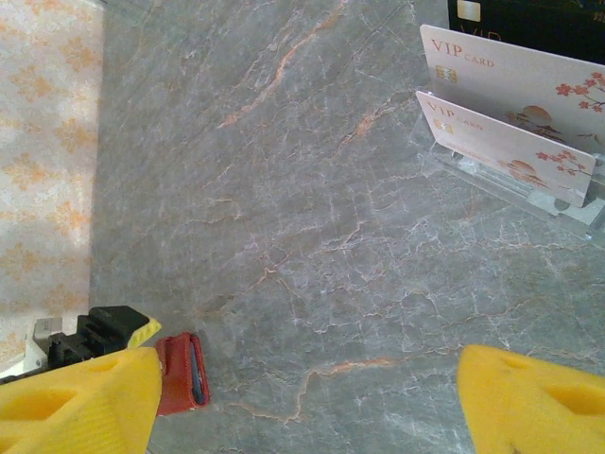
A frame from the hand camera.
**Question:** Has the credit cards at (x=515, y=105) got more than 3 in of space between it and the camera? (Y/N)
**Answer:** Y

**Question:** Need depth of point (x=388, y=232) from the camera.
**Answer:** approximately 10.0 in

**Question:** Is distance camera to point (x=57, y=261) smaller than 13 in? (Y/N)
**Answer:** N

**Question:** Estimate the distance that separates point (x=21, y=179) and the credit cards at (x=515, y=105).
**Answer:** approximately 27.1 in

**Question:** So how much further back is point (x=184, y=270) than point (x=532, y=339), then?
**Answer:** approximately 9.1 in

**Question:** Estimate depth: point (x=191, y=335).
**Answer:** approximately 16.0 in

**Question:** Please compare point (x=75, y=427) and point (x=21, y=179) and say which is nearer to the camera.
**Answer:** point (x=75, y=427)

**Question:** Point (x=191, y=335) and point (x=75, y=427): distance?
**Answer:** approximately 14.4 in

